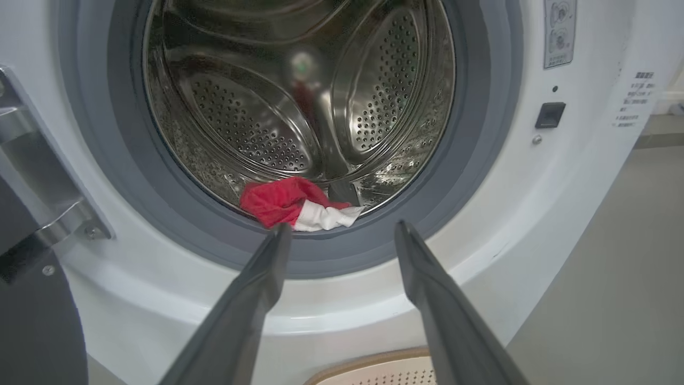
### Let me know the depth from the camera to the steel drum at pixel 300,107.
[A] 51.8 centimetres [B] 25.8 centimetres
[A] 51.8 centimetres

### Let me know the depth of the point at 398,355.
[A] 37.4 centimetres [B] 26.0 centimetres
[A] 37.4 centimetres

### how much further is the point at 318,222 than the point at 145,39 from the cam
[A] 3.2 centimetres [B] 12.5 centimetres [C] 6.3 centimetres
[B] 12.5 centimetres

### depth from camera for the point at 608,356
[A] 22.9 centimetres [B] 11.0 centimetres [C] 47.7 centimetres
[C] 47.7 centimetres

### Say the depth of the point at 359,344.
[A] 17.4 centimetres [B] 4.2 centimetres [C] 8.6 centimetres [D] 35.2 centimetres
[D] 35.2 centimetres

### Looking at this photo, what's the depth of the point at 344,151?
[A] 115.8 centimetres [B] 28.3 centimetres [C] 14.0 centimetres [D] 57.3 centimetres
[D] 57.3 centimetres

